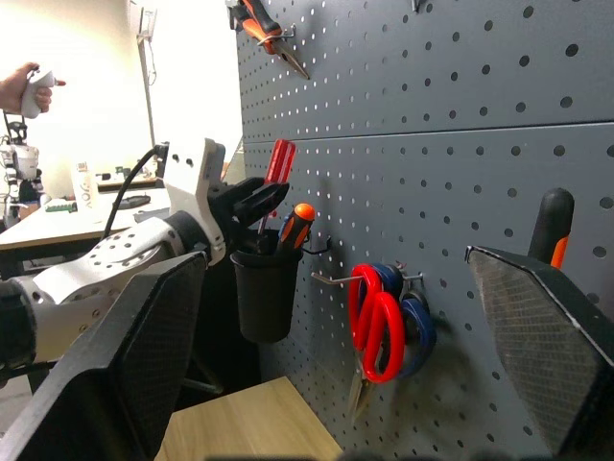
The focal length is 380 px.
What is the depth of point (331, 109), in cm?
38.1
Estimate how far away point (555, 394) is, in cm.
6.9
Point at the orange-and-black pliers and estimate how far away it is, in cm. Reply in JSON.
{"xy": [263, 31], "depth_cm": 42.1}
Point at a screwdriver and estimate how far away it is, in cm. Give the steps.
Position in the image: (297, 223)
Edge pixels: (283, 225), (306, 235)
Size in the image = √((306 − 283)² + (235 − 225)²) = 25 px
True size ≈ 2.7 cm
Depth = focal length × true size ÷ size in the image = 380 × 2.7 ÷ 25 = 41.0 cm
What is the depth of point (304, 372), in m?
0.56
